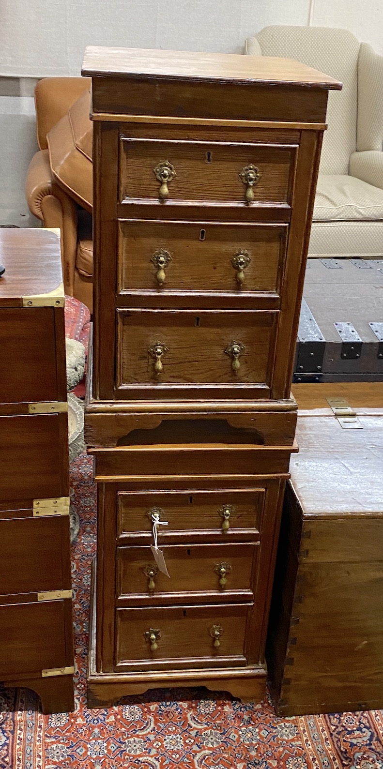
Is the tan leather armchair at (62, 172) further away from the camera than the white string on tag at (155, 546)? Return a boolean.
True
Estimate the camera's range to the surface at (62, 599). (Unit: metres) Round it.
2.27 m.
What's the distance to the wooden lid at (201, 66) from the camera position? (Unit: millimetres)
1976 mm.
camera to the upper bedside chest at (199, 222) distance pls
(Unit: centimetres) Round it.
Somewhere near 197 cm.
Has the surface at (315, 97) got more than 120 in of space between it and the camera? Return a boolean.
False
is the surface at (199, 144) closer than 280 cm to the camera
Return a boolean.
True
